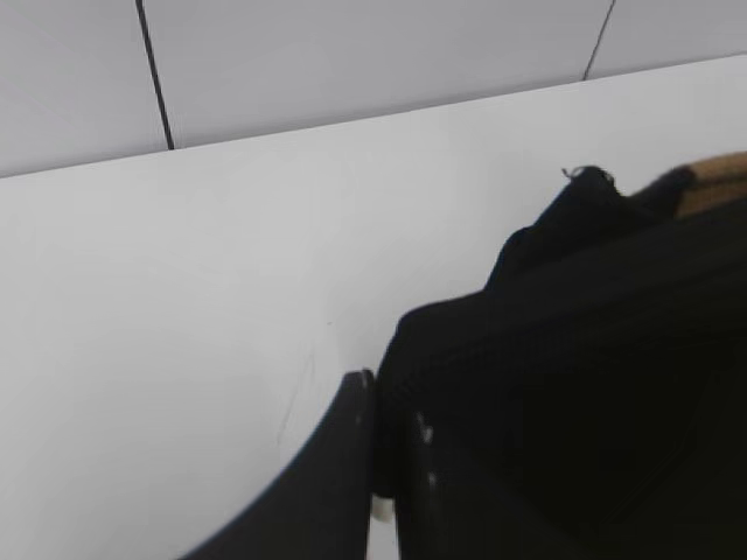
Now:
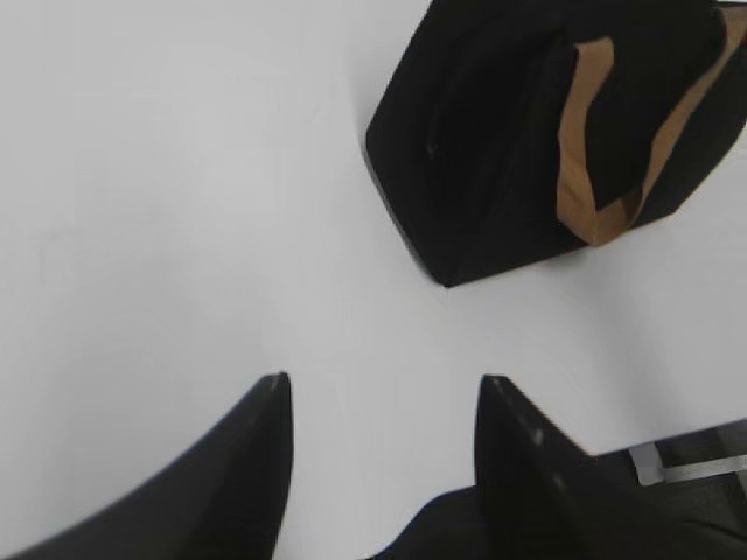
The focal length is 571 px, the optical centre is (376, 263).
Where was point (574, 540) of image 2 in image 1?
on the gripper
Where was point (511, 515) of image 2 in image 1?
on the gripper
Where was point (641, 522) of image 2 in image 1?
on the gripper
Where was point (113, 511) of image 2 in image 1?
on the gripper
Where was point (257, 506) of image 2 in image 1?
on the gripper
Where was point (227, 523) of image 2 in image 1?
on the gripper
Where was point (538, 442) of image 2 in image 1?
on the gripper
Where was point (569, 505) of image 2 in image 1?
on the gripper
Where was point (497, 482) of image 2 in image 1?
on the gripper
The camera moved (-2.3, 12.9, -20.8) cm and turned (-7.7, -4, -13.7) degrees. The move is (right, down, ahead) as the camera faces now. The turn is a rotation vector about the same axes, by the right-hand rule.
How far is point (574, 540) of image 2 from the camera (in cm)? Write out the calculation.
In image 1: it moves with the camera, so can't triangulate
Estimated depth ≈ 6.8 cm
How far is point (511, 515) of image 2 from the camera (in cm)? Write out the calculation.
In image 1: it moves with the camera, so can't triangulate
Estimated depth ≈ 9.5 cm
